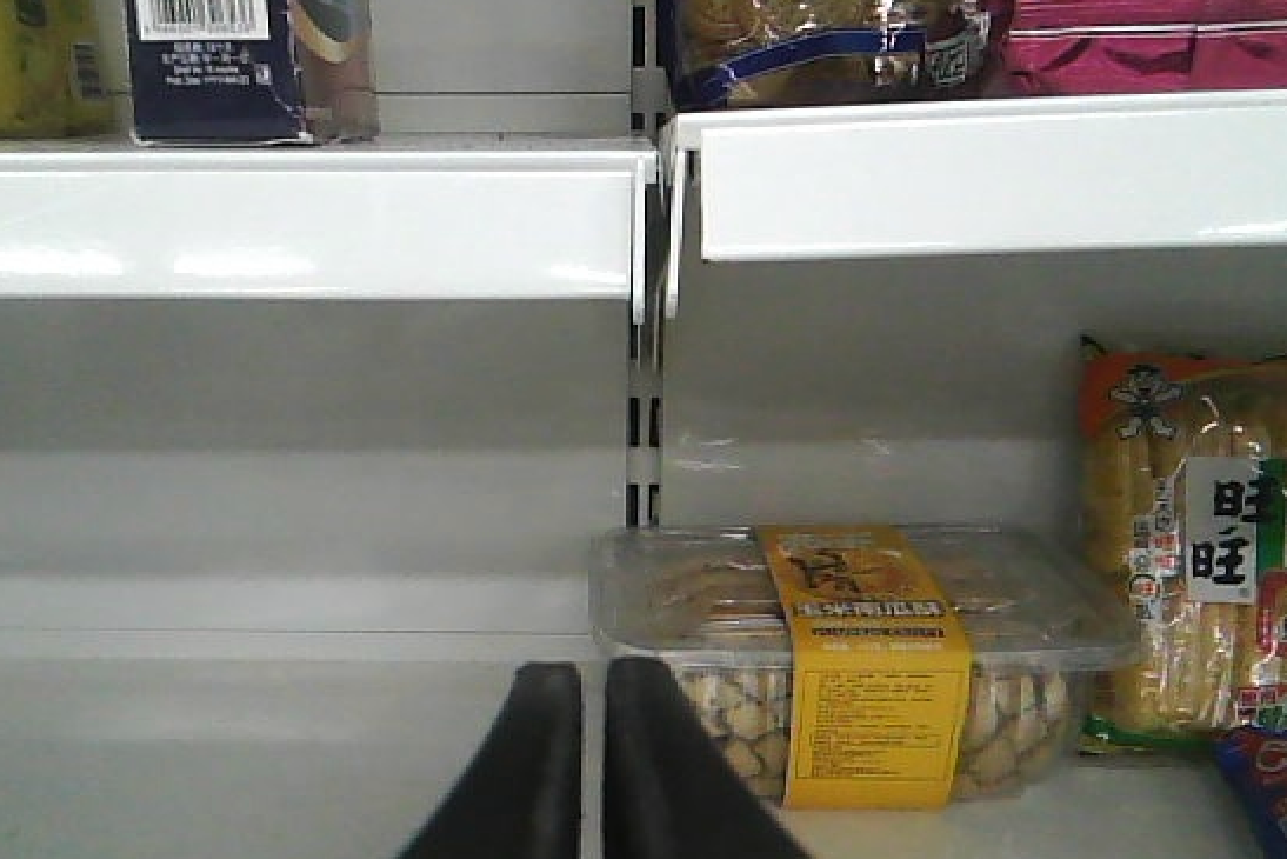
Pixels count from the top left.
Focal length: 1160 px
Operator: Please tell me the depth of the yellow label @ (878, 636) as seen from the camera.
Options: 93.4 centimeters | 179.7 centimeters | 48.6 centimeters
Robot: 48.6 centimeters
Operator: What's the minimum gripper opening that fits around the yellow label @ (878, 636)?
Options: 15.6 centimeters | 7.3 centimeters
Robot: 7.3 centimeters
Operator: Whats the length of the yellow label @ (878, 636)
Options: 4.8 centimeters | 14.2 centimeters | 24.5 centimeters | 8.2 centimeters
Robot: 14.2 centimeters
